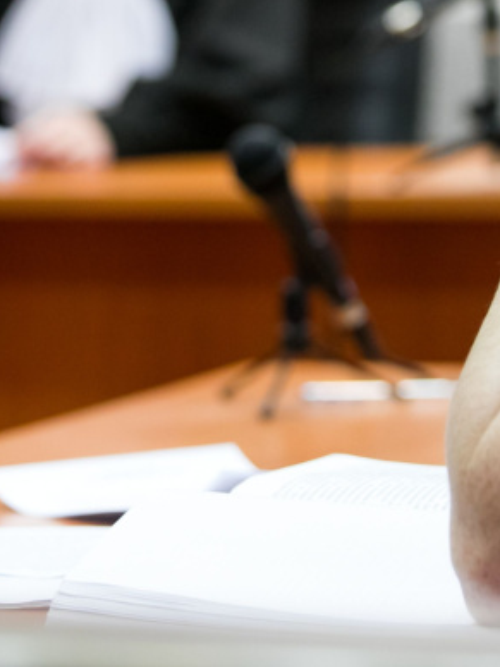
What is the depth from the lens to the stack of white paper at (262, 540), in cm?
207.7
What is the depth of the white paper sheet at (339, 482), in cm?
231.1
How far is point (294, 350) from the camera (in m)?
3.017
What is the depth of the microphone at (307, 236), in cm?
295.7
